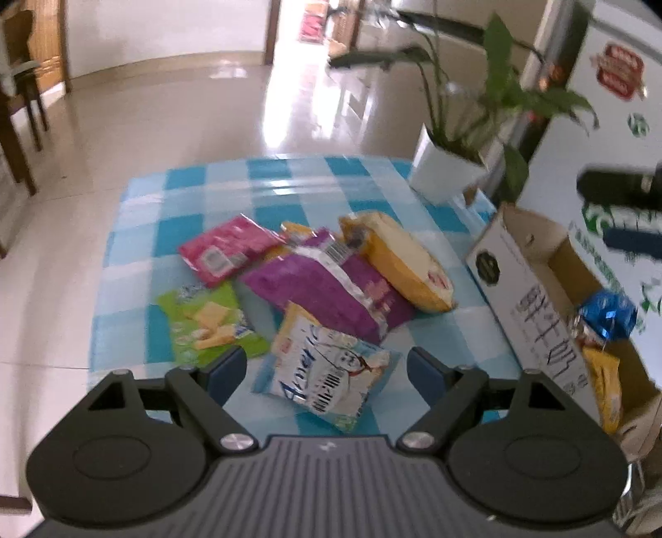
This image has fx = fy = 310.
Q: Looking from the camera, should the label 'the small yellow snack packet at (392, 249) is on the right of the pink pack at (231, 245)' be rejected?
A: no
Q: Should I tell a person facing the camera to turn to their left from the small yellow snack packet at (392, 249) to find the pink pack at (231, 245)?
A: no
